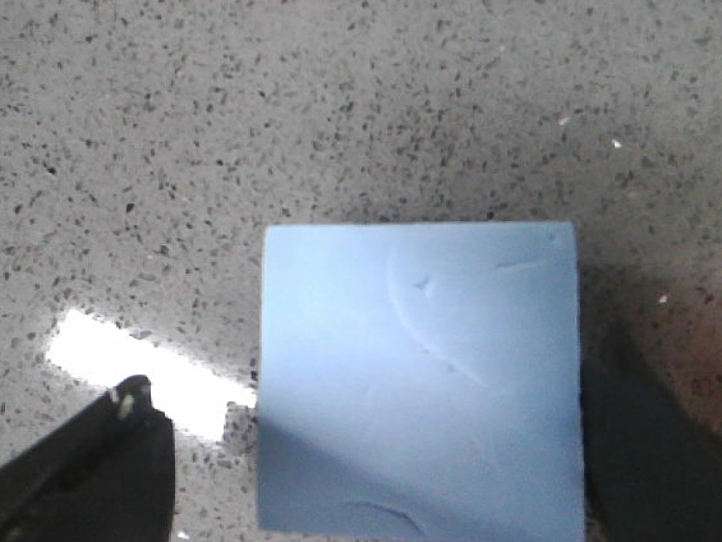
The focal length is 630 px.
[request] Give the depth of the surface at (574, 253) relative to the camera.
[reply] 12.0 centimetres, roughly.
[request] Which object has the greater depth, the surface at (185, 413) or the surface at (437, 471)?
[reply] That's the surface at (185, 413).
[request] Quick sanity check: the surface at (578, 198) more than 12 centimetres out from the camera? (Y/N)
[reply] Y.
